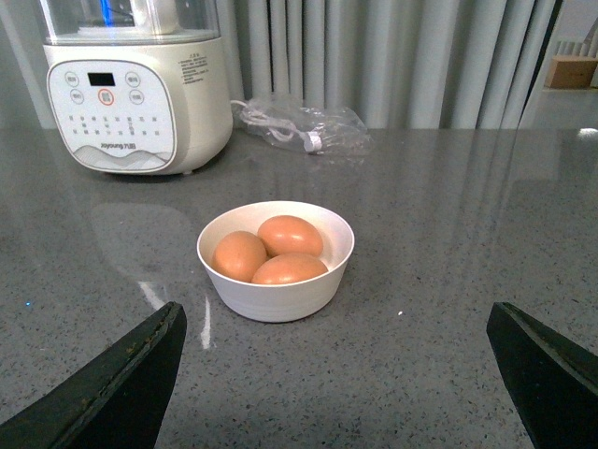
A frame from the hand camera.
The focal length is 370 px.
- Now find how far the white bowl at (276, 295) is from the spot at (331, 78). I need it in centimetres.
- Around 55.0 centimetres.
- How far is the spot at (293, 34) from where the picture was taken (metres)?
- Its depth is about 0.640 metres.
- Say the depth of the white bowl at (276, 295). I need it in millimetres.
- I'd say 240 millimetres.
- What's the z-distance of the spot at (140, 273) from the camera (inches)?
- 12.7 inches.
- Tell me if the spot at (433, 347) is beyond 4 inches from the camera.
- Yes.
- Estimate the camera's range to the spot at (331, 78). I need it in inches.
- 26.8 inches, roughly.
